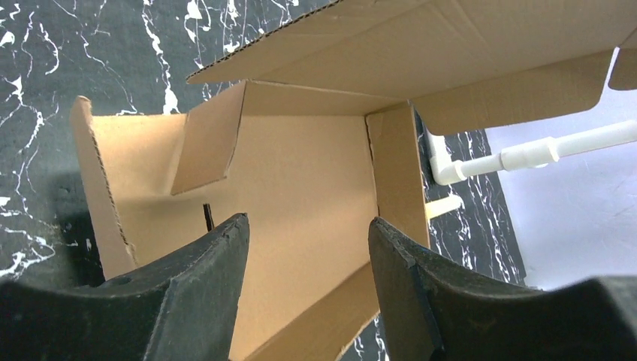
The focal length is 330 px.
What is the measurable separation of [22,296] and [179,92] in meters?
0.290

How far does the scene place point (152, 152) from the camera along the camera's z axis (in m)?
0.188

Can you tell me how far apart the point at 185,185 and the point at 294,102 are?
10.8 cm

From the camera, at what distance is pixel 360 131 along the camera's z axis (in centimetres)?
39.1

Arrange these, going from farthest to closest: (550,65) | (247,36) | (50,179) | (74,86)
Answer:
(247,36)
(550,65)
(74,86)
(50,179)

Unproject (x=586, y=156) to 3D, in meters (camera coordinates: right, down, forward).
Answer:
(0.559, -0.055, 0.655)

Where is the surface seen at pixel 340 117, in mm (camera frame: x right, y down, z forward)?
(31, -73, 359)

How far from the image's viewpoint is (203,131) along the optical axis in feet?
0.615

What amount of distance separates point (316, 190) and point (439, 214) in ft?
0.952

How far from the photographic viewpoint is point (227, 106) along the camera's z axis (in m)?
0.177

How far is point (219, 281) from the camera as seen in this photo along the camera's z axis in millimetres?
103

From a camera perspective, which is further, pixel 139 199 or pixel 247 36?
pixel 247 36

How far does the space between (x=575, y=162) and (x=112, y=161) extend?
0.823m

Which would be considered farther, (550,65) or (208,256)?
(550,65)

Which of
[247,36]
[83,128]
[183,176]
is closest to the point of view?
[83,128]

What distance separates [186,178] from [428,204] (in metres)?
0.410

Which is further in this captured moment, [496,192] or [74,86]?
[496,192]

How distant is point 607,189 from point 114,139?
0.833m

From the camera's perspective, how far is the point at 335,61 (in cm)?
17.0

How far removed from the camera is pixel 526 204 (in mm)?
739

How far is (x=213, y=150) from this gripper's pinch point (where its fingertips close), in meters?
0.067

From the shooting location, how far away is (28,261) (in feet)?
0.672

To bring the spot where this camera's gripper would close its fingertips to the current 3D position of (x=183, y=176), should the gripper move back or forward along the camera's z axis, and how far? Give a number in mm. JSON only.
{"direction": "forward", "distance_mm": 41}

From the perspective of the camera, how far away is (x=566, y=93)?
28.9 cm

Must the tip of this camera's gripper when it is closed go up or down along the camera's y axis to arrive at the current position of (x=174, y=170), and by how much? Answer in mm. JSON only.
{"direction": "up", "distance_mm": 26}

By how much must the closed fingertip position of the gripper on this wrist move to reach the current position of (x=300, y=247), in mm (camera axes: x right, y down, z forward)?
(-8, 40, 145)

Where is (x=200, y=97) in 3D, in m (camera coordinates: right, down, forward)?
(-0.107, -0.082, 0.309)
